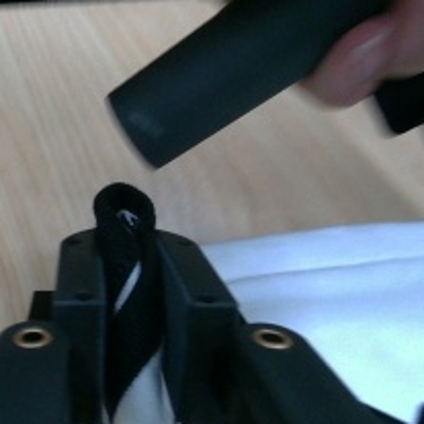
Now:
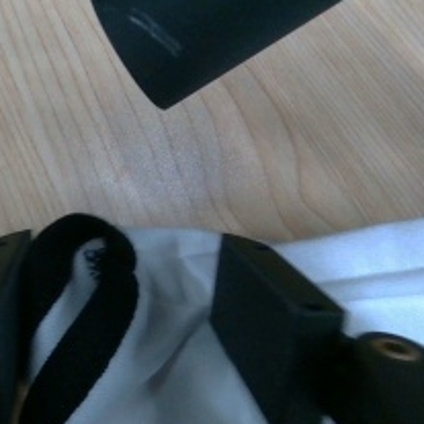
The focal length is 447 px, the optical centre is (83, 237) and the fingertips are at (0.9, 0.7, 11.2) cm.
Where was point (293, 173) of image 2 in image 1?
[247, 217]
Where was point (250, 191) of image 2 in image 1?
[214, 228]
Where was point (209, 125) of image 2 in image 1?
[185, 184]
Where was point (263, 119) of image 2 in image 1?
[225, 179]
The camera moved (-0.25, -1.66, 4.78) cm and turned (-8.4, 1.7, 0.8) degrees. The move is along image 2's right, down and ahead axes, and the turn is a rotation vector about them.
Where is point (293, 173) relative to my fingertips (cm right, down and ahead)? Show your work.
Match in image 1: (247, 217)
Lens distortion: small
Without the rotation = (247, 217) rotated by (8.4, -1.7, -0.8) degrees = (234, 149)
Shift in x = 234 - 293 = -59 px
Pixels from centre = 234 - 83 = 151 px
Depth = (focal length × move right - pixels from centre × move ahead) / shift = (447 × (-0.25) - 151 × 4.78) / (-59) = (-111.75 - 721.78) / (-59) = -833.53 / (-59) = 14.1 cm
Right of the camera = (x - centre x) × depth / focal length = (293 - 83) × 14.1 / 447 = 6.6 cm
Down from the camera = (y - centre y) × depth / focal length = (173 - 237) × 14.1 / 447 = -2.0 cm
From the fingertips = (right, down, depth) - fingertips = (6.6, -2.0, 14.1) - (0.9, 0.7, 11.2) = (5.7, -2.7, 2.9) cm
Between the fingers? no
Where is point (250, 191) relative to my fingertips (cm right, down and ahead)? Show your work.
Match in image 1: (214, 228)
Lens distortion: small
Without the rotation = (214, 228) rotated by (8.4, -1.7, -0.8) degrees = (201, 160)
Shift in x = 201 - 250 = -49 px
Pixels from centre = 201 - 83 = 118 px
Depth = (focal length × move right - pixels from centre × move ahead) / shift = (447 × (-0.25) - 118 × 4.78) / (-49) = (-111.75 - 564.04) / (-49) = -675.79 / (-49) = 13.8 cm
Right of the camera = (x - centre x) × depth / focal length = (250 - 83) × 13.8 / 447 = 5.2 cm
Down from the camera = (y - centre y) × depth / focal length = (191 - 237) × 13.8 / 447 = -1.4 cm
From the fingertips = (right, down, depth) - fingertips = (5.2, -1.4, 13.8) - (0.9, 0.7, 11.2) = (4.3, -2.1, 2.6) cm
Between the fingers? no
